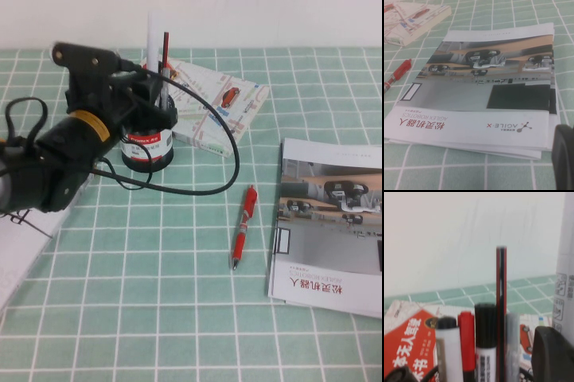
closest to lens, the spot at (x=531, y=315) or the thin red-and-black pencil at (x=501, y=314): thin red-and-black pencil at (x=501, y=314)
the spot at (x=560, y=280) camera distance (millimetres): 114
depth at the red marker at (x=466, y=340) (millimetres): 169
farther object (the spot at (x=426, y=192) | the spot at (x=560, y=331)): spot at (x=426, y=192)
the spot at (x=414, y=347) camera depth (millimetres): 301
